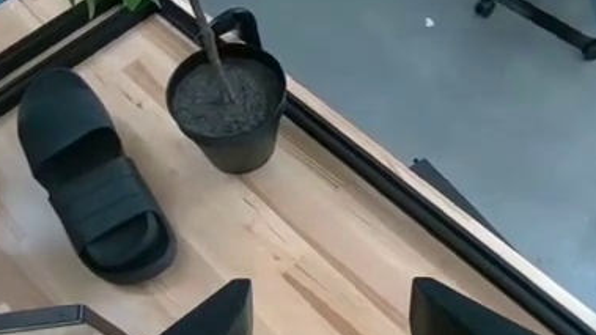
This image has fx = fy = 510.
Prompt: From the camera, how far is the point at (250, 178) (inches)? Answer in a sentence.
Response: The distance from the camera to the point at (250, 178) is 22.7 in.

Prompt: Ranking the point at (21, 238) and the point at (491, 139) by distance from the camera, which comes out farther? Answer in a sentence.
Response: Measured from the camera, the farther of the point at (21, 238) and the point at (491, 139) is the point at (491, 139).

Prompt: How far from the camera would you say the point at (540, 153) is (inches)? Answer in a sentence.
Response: The camera depth at the point at (540, 153) is 63.7 in.

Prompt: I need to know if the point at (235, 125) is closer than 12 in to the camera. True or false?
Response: false

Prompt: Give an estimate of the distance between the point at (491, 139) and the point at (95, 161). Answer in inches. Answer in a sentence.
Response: The 3D distance between the point at (491, 139) and the point at (95, 161) comes to 55.4 in.

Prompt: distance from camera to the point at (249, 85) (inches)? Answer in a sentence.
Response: The camera depth at the point at (249, 85) is 21.1 in.

